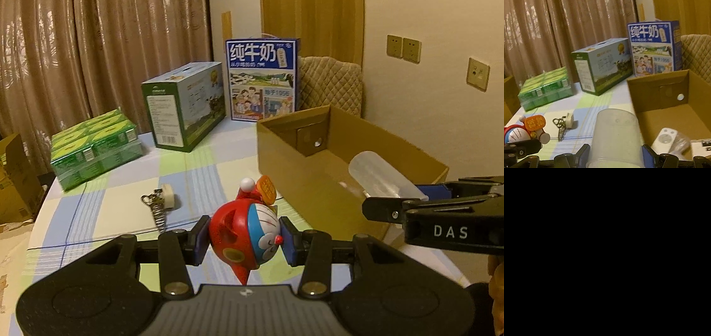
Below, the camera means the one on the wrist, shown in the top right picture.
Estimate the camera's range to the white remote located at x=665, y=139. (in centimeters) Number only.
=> 32.1
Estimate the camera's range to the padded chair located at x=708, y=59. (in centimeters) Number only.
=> 69.2
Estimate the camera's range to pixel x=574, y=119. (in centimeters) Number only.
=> 56.5
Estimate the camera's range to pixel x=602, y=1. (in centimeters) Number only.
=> 141.3
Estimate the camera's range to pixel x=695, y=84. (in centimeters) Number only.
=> 42.5
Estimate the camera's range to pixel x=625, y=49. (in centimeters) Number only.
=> 77.5
